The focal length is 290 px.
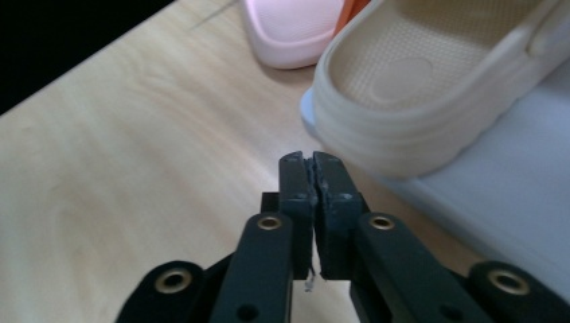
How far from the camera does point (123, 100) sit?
0.884ft

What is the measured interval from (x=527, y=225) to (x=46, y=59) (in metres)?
0.457

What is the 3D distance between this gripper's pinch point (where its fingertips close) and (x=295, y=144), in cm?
9.2

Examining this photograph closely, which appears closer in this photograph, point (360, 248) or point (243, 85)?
point (360, 248)

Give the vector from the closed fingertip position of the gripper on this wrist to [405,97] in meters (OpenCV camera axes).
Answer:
(0.054, -0.039, 0.038)

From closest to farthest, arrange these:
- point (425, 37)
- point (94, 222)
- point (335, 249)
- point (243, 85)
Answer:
point (335, 249) < point (425, 37) < point (94, 222) < point (243, 85)

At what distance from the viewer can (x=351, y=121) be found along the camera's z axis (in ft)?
0.440

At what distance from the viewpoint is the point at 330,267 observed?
0.079 metres

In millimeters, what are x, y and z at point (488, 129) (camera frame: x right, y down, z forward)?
(118, -18, 168)

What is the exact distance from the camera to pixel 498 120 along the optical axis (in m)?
0.170

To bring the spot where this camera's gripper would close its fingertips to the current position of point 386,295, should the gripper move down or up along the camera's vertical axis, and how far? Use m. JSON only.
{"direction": "down", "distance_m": 0.019}

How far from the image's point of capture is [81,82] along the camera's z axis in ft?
0.987

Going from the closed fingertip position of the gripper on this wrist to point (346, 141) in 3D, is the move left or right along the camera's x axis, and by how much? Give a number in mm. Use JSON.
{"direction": "right", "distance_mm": 22}

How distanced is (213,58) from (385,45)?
6.49 inches

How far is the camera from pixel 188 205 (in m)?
0.194

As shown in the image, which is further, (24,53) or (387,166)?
(24,53)

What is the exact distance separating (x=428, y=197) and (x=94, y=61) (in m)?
0.351

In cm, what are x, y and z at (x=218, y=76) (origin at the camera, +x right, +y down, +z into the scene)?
(-5.8, -7.5, 25.9)

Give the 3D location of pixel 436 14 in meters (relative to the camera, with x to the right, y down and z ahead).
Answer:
(0.094, -0.091, 0.180)

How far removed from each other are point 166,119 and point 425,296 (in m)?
0.237

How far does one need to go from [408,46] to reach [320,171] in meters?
0.124

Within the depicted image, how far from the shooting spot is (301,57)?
21.9 cm

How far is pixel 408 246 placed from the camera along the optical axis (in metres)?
0.063

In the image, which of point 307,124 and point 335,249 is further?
point 307,124

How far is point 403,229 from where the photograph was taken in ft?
0.228

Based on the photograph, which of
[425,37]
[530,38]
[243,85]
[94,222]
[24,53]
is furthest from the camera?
[24,53]
